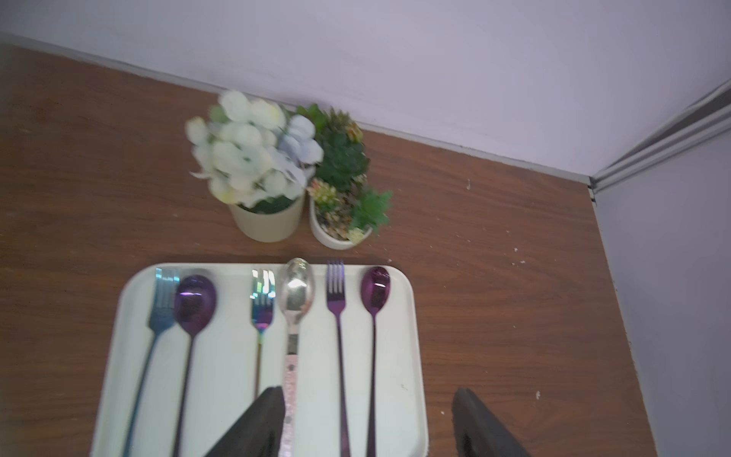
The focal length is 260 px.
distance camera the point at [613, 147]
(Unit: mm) approximately 477 mm
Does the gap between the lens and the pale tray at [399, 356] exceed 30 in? no
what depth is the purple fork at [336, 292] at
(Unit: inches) approximately 12.3 in
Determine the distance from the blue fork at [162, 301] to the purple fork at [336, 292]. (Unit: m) approximately 0.176 m
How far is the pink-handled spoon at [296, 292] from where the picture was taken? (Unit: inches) approximately 11.0 in
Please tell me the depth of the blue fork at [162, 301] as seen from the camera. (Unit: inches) approximately 10.0 in
